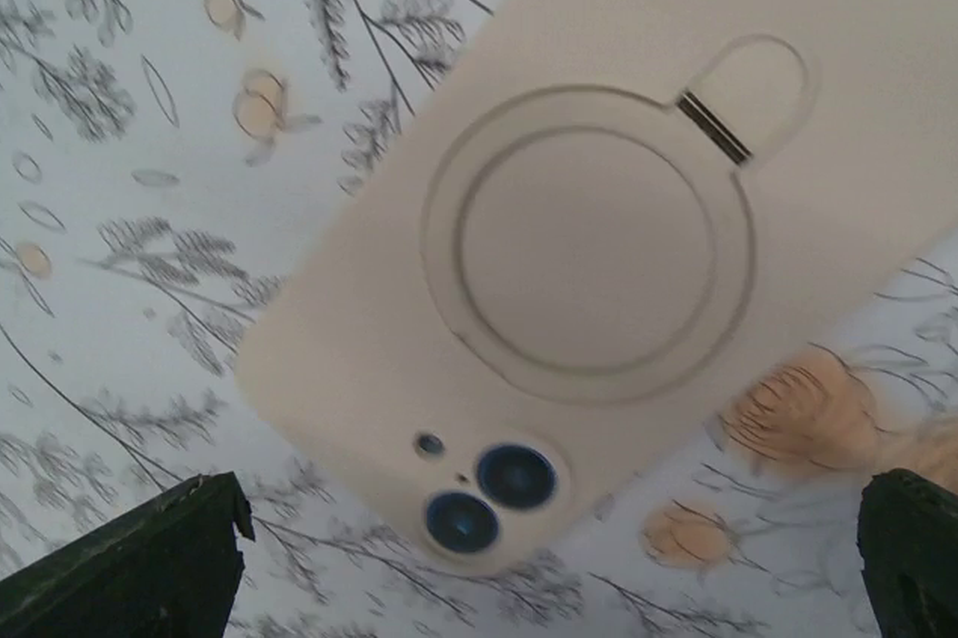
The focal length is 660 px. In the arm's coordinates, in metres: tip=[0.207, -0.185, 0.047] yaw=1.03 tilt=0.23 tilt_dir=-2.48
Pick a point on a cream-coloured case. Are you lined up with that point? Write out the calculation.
Cream-coloured case: pixel (750, 91)
Going straight down, the gripper lands at: (593, 377)
Error right in the image: about 0.026 m
Error up in the image: about 0.056 m
Image right, in the arm's axes = (cos(yaw), sin(yaw)) = (cos(1.03), sin(1.03)) = (0.515, 0.857)
Image up, in the arm's axes = (-sin(yaw), cos(yaw)) = (-0.857, 0.515)
Move = error right * image right + error up * image up = 0.026 * (0.515, 0.857) + 0.056 * (-0.857, 0.515) = (-0.035, 0.051) m
Target = tip + move = (0.207, -0.185) + (-0.035, 0.051) = (0.172, -0.134) m
Distance to move = sqrt((-0.035)^2 + 0.051^2) = 0.062 m
Lined up (within 0.02 m)? 0.062 >= 0.02, so no
